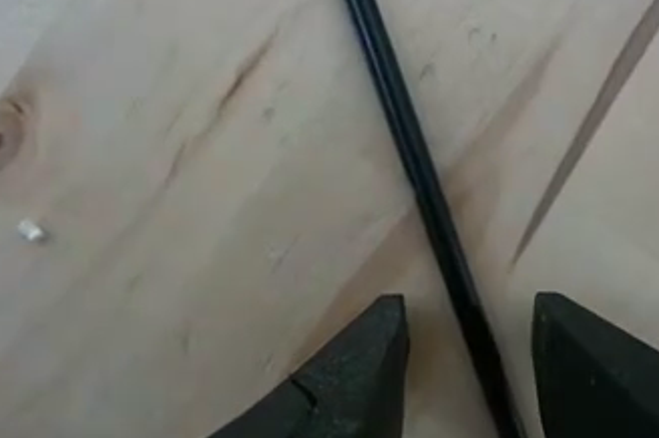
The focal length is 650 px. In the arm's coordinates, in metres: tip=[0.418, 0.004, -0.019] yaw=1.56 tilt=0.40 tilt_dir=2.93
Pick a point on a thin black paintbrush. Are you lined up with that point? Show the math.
Thin black paintbrush: pixel (400, 121)
Going straight down, the gripper lands at: (469, 319)
Offset right in the picture ≈ -0.012 m
Offset up in the picture ≈ 0.032 m
Picture right, in the arm's axes = (cos(yaw), sin(yaw)) = (cos(1.56), sin(1.56)) = (0.011, 1.000)
Picture up, in the arm's axes = (-sin(yaw), cos(yaw)) = (-1.000, 0.011)
Move = offset right × picture right + offset up × picture up = -0.012 × (0.011, 1.000) + 0.032 × (-1.000, 0.011) = (-0.032, -0.012) m
Goal = tip + move = (0.418, 0.004) + (-0.032, -0.012) = (0.386, -0.008) m
Distance to move = √((-0.032)² + (-0.012)²) = 0.034 m
Lined up (within 0.02 m)? 0.034 ≥ 0.02, so no
